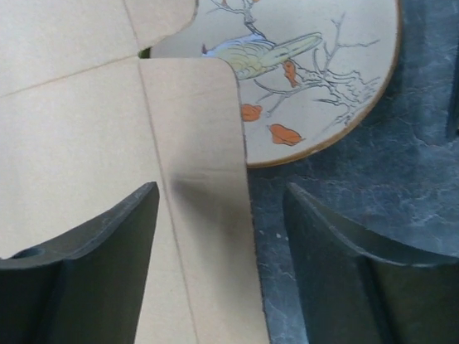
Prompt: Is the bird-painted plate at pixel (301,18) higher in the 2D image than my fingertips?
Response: Yes.

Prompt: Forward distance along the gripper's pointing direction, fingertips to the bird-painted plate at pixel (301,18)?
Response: 144 mm.

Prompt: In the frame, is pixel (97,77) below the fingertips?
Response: No.

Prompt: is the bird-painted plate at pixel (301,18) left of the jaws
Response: No.

